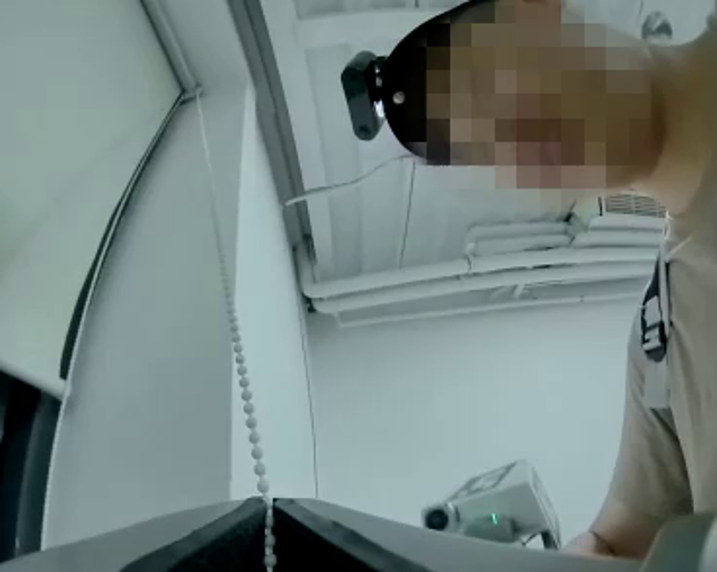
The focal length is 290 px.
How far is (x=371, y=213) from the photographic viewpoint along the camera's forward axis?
74.38 inches

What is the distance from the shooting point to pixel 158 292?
1.048ft

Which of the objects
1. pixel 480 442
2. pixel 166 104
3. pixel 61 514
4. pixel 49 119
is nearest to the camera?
pixel 61 514

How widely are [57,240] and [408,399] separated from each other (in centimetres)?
187.9

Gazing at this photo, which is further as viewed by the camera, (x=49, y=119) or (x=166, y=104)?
(x=166, y=104)

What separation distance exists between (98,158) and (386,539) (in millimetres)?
633

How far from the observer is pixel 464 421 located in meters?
1.76

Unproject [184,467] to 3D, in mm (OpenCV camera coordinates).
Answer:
(-143, 153, 188)

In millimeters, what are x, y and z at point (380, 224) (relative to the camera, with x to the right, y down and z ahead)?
(146, -390, 1980)

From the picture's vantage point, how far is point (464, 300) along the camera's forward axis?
2.24 metres

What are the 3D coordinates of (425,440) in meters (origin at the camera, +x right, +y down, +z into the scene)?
(0.447, 0.898, 1.666)

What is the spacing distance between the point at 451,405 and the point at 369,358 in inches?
23.82

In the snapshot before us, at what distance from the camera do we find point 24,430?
0.517ft

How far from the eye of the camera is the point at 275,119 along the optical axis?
1338 mm

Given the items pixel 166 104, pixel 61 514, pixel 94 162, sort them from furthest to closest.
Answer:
pixel 166 104 > pixel 94 162 > pixel 61 514

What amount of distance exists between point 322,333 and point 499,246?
130.9 cm

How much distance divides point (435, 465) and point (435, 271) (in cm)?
113.3

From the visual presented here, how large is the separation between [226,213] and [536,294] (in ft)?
8.07

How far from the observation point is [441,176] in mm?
1782

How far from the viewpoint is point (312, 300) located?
5.998 ft

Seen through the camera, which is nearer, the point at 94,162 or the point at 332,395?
the point at 94,162

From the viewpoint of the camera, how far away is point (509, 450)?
1.68m

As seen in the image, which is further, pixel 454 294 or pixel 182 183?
pixel 454 294
